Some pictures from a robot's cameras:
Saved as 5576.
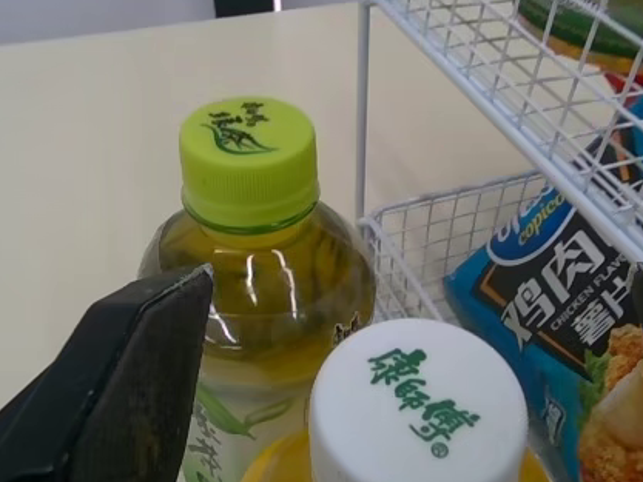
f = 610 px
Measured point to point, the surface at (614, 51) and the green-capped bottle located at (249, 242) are eleven centimetres apart.
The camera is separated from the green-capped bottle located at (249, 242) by fourteen centimetres.
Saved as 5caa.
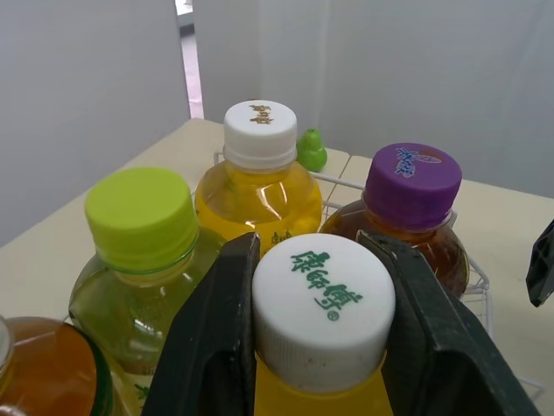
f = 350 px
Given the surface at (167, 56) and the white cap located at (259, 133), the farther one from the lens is the surface at (167, 56).
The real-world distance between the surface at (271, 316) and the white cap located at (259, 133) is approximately nine centimetres.
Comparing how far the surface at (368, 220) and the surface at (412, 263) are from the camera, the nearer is the surface at (412, 263).
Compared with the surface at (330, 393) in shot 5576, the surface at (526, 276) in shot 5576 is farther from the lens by fourteen centimetres.
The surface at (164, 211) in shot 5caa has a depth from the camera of ten centimetres.
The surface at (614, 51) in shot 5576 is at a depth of fifteen centimetres.
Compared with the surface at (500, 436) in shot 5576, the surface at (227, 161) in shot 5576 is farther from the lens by five centimetres.
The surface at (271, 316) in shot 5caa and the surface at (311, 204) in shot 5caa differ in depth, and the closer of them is the surface at (271, 316) in shot 5caa.
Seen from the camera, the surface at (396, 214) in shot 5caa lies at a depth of twelve centimetres.
